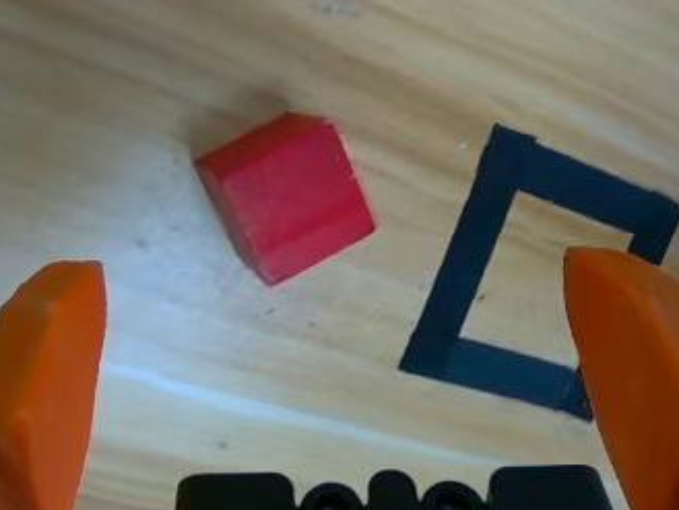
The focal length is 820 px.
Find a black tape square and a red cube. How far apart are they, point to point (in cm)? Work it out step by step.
Black tape square: at (516, 166), depth: about 31.9 cm
Red cube: at (281, 186), depth: about 25.0 cm
Gap in the image plane: about 9.3 cm
Depth gap = 31.9 - 25.0 = 6.9 cm
Straight-line distance = sqrt(gap in the image plane^2 + depth gap^2) = sqrt(9.3^2 + 6.9^2) = 11.6 cm
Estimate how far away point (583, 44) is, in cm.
31.6
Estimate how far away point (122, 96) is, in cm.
26.9
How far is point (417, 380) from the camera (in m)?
0.327
